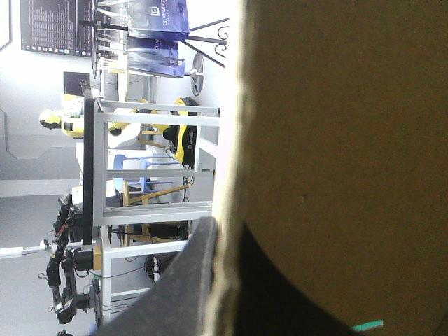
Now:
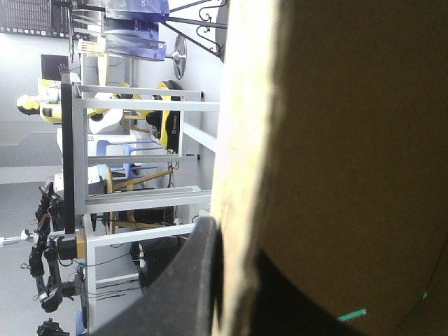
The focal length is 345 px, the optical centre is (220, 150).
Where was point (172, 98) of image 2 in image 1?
[189, 113]
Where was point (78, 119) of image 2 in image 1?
[99, 132]
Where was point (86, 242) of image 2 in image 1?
[102, 254]
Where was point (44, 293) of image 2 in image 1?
[60, 304]
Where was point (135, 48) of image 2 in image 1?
[155, 65]
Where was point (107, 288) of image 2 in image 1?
[121, 301]
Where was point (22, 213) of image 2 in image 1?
[40, 225]
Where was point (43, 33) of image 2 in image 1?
[67, 51]
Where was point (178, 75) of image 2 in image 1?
[195, 92]
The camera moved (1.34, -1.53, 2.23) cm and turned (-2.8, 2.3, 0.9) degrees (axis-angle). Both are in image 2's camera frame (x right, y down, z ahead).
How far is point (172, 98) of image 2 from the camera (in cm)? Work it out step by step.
Same point in image 1: (189, 113)
Lens distortion: small
Without the rotation = (189, 113) rotated by (2.8, -2.3, -0.9) degrees = (174, 96)
Parallax in x = 174 - 172 = 2 px, too small to triangulate
Estimated depth ≈ 354.3 cm
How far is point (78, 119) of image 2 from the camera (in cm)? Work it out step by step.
Same point in image 1: (99, 132)
Lens distortion: small
Without the rotation = (99, 132) rotated by (2.8, -2.3, -0.9) degrees = (82, 117)
Parallax in x = 82 - 78 = 4 px, too small to triangulate
Estimated depth ≈ 197.0 cm
